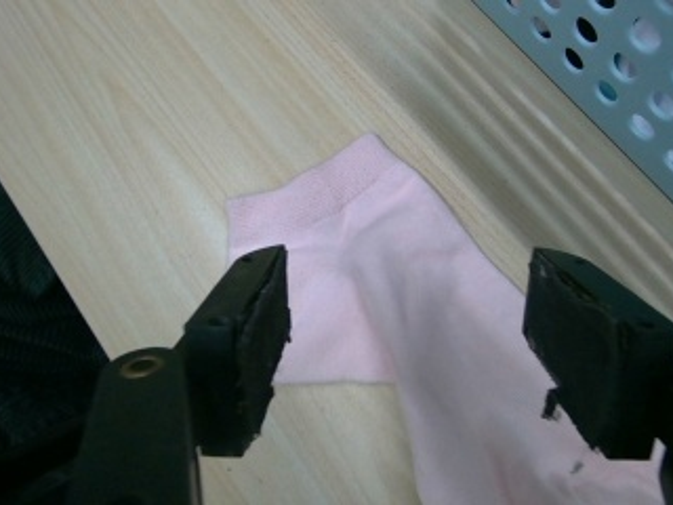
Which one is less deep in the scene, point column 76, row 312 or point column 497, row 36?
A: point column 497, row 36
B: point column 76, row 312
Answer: A
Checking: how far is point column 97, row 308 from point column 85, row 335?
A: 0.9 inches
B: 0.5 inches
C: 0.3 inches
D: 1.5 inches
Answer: D
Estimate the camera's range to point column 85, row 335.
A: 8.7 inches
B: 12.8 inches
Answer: A
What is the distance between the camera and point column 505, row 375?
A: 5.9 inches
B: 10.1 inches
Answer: A
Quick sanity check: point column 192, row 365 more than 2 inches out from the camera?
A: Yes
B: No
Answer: A
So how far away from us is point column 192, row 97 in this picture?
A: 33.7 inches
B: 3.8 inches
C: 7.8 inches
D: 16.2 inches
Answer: C
